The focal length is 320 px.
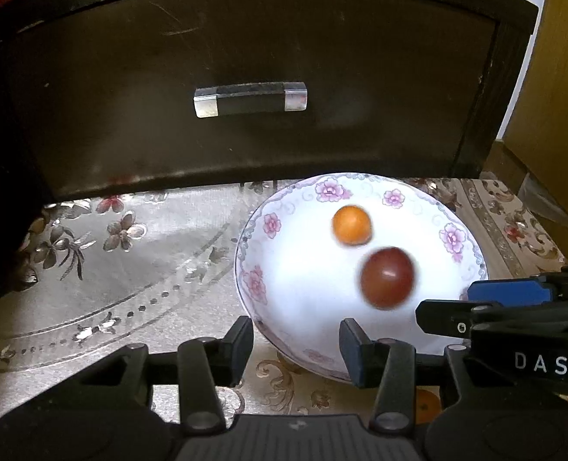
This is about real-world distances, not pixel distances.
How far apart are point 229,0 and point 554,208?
0.81m

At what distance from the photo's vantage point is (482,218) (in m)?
0.28

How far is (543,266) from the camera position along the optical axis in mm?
235

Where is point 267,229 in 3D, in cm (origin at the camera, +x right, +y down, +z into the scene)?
(-1.2, -0.1, 23.9)

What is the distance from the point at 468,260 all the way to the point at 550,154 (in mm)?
668

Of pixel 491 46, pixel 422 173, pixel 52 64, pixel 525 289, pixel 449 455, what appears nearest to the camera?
pixel 449 455

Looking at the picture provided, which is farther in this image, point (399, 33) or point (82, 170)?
point (82, 170)

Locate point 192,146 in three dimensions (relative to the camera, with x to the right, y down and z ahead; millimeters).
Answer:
(-82, -75, 275)

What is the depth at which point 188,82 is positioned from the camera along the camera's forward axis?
230 millimetres

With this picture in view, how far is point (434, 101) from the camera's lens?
265 millimetres

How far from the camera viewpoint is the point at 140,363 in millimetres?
81

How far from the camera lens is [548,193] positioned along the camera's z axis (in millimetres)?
599

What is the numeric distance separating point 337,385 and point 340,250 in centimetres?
10.3

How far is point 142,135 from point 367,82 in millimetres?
198

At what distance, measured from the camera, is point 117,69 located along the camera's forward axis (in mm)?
209

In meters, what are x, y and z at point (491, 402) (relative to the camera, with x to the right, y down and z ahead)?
(0.047, 0.039, 0.054)

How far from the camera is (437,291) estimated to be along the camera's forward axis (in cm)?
21.4

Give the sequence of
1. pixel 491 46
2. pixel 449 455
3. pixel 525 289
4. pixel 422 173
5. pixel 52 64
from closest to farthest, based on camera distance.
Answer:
1. pixel 449 455
2. pixel 525 289
3. pixel 52 64
4. pixel 491 46
5. pixel 422 173

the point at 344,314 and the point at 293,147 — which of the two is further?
the point at 293,147

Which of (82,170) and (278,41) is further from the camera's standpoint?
(82,170)

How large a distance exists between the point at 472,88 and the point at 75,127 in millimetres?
372

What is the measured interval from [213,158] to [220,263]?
0.337 ft

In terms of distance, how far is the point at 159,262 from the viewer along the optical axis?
24.4 cm
